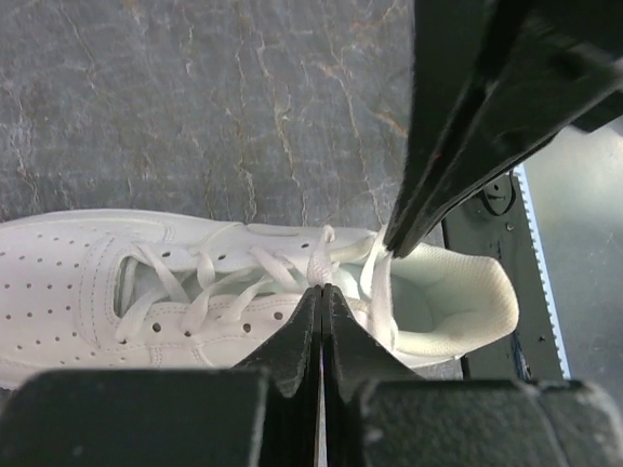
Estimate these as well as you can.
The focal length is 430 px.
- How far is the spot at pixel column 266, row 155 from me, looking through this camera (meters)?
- 0.324 meters.
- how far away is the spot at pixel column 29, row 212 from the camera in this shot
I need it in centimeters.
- 24.4 centimeters.
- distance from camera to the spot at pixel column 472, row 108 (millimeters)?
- 116 millimeters.
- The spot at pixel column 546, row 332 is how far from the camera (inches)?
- 15.3 inches.
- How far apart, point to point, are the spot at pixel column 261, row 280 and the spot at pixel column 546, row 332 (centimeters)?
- 32.5 centimeters.
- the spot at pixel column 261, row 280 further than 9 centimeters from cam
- Yes.
